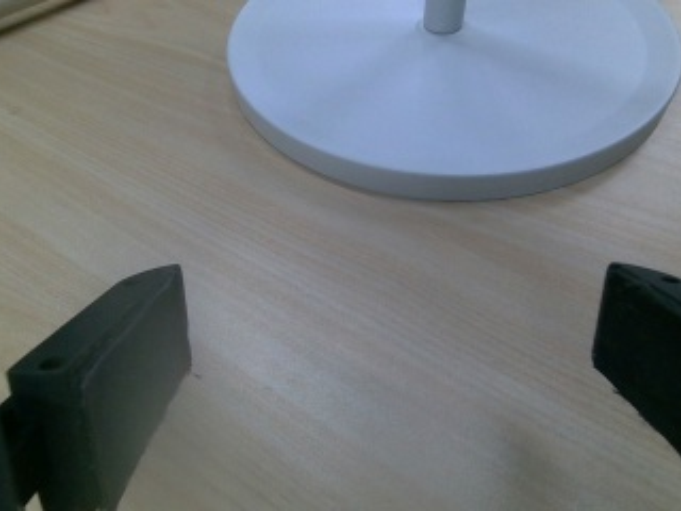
Q: Estimate the distance from the camera to point (643, 186).
(A) 16.7 cm
(B) 9.1 cm
A: A
Q: Estimate depth: point (13, 113).
(A) 10.2 cm
(B) 22.0 cm
A: B
Q: Is it more than 20 cm from the camera to point (628, 354)?
(A) No
(B) Yes
A: A
Q: distance from camera to point (464, 248)?
(A) 30.8 cm
(B) 15.7 cm
A: B
Q: How far is point (628, 354) away from point (52, 231)?
(A) 78.0 cm
(B) 18.7 cm
(C) 38.2 cm
(D) 159.2 cm
A: B
Q: How far back from the lens is point (482, 473)?
(A) 6.4 cm
(B) 3.5 cm
(C) 2.0 cm
(D) 11.6 cm
A: D
